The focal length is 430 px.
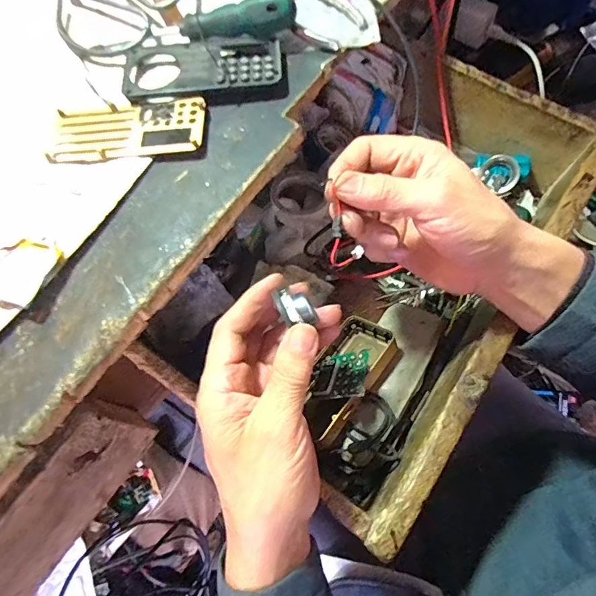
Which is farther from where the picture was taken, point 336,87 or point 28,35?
point 336,87

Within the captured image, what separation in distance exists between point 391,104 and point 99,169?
0.305 m

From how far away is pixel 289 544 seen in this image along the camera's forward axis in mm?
243

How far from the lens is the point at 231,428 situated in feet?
0.776

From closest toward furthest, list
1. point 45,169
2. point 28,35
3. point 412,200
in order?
point 412,200 < point 45,169 < point 28,35

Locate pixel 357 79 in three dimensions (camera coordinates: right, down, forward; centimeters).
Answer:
(6.2, -22.9, 45.0)

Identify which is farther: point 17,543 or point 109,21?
point 109,21

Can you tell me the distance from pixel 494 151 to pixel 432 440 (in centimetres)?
31.7

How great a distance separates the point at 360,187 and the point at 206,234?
0.098 meters

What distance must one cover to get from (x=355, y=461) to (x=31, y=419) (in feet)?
0.739

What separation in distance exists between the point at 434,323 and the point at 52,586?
67.1 centimetres

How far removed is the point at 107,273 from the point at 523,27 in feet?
2.489

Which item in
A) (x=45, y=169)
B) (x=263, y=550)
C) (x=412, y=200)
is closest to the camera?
(x=263, y=550)

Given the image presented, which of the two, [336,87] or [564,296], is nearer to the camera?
[564,296]

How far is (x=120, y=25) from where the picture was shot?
334 millimetres

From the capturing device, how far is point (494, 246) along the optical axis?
25.8cm

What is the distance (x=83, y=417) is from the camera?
300mm

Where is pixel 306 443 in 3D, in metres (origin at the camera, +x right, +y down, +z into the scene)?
(0.005, 0.080, 0.236)

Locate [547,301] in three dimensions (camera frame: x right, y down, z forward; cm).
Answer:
(16.2, 0.2, 27.9)

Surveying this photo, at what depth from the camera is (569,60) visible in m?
0.677

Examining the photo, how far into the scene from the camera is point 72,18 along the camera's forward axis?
0.340m

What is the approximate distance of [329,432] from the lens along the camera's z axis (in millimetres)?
326

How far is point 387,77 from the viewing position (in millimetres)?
427
